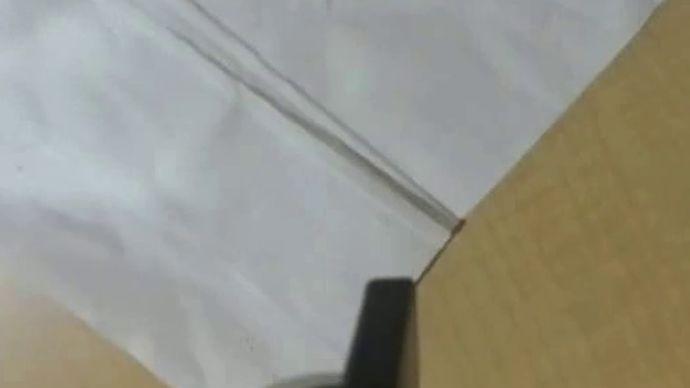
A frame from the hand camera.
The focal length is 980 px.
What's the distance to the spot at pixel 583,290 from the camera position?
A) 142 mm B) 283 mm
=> B
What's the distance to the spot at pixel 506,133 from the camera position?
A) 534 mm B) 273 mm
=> B
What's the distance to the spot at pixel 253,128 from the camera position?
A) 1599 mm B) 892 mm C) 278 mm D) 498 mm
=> C
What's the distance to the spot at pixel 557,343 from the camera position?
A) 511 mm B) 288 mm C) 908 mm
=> B
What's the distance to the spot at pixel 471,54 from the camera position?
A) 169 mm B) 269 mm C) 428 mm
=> B
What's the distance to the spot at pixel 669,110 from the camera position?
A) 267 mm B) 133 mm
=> A
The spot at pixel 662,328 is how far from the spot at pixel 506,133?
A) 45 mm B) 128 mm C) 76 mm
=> C
